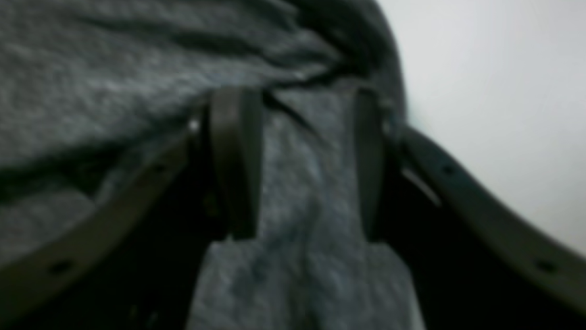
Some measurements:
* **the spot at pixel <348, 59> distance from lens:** 15 cm.
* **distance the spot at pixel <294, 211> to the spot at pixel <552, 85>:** 14 cm.
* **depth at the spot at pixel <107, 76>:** 14 cm.
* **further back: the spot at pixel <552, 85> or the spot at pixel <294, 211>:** The spot at pixel <552, 85>.
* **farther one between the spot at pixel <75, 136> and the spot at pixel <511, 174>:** The spot at pixel <511, 174>.
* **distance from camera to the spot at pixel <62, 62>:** 14 cm.
